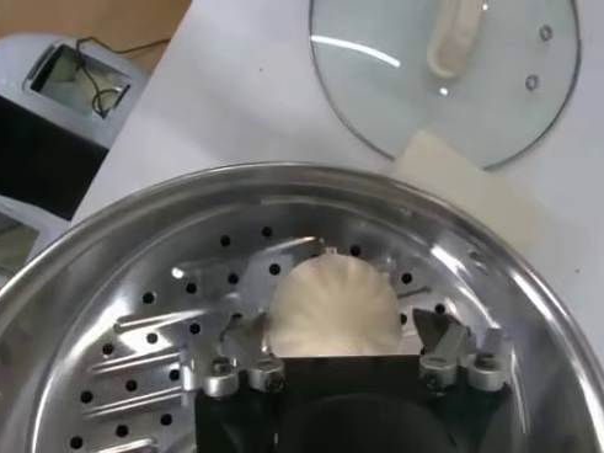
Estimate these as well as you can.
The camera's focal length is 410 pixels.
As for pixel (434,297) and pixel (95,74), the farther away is pixel (95,74).
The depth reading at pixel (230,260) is 24.1 cm.
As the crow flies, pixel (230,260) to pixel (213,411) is 11.1 cm.
